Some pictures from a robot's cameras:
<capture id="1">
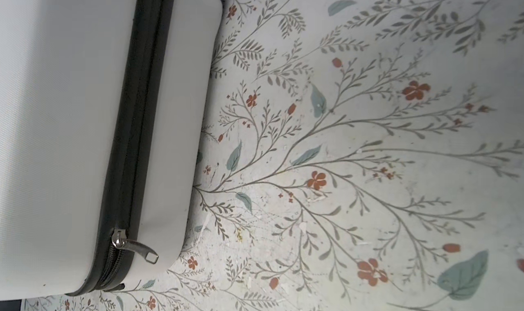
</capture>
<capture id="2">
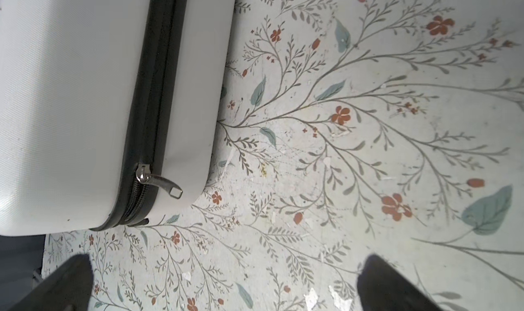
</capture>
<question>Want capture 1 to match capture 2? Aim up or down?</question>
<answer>Down.</answer>
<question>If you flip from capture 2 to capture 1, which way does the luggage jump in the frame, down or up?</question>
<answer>Down.</answer>
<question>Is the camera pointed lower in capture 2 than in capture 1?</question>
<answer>Yes.</answer>
